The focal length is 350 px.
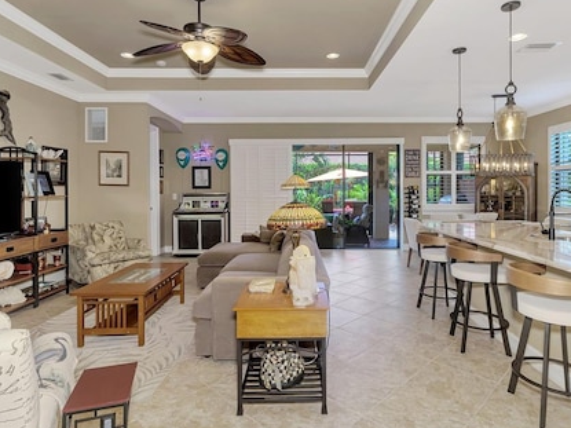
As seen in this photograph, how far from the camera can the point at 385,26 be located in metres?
3.46

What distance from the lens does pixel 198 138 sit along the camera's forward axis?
7.31 m

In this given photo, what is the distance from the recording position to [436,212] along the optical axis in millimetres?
7283

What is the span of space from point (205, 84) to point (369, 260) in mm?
4045

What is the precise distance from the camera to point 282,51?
4193 millimetres

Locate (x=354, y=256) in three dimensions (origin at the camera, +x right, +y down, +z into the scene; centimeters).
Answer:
(132, 77, 679)

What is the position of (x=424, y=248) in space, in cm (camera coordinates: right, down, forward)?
(159, 37, 404)

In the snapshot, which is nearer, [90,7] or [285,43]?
[90,7]

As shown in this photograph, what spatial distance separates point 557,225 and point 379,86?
114 inches

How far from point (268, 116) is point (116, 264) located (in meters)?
3.98

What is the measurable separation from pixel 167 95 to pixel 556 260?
5177 millimetres

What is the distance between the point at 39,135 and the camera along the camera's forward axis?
4684 millimetres

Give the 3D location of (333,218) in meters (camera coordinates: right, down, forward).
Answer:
(1.16, 0.06, 8.43)

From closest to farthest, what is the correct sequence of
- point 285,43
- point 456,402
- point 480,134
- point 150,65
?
point 456,402 < point 285,43 < point 150,65 < point 480,134

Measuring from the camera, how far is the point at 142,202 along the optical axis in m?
5.52

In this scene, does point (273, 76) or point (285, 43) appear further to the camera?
point (273, 76)

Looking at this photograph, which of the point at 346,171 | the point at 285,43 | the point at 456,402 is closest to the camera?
the point at 456,402

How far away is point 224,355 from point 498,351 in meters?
2.25

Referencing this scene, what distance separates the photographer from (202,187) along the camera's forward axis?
7443 millimetres

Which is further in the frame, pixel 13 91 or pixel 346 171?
pixel 346 171

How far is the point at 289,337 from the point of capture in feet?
7.12

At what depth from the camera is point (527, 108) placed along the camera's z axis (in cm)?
631

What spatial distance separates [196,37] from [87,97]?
3.52 m
